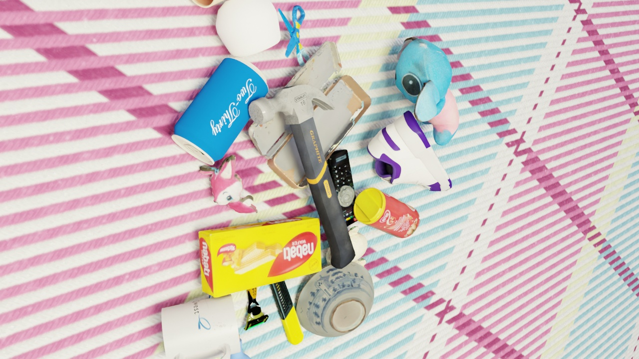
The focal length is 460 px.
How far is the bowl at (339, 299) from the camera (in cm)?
79.5
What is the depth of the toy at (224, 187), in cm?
68.0
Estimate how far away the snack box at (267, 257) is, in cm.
71.4
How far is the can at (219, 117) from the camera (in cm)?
65.8
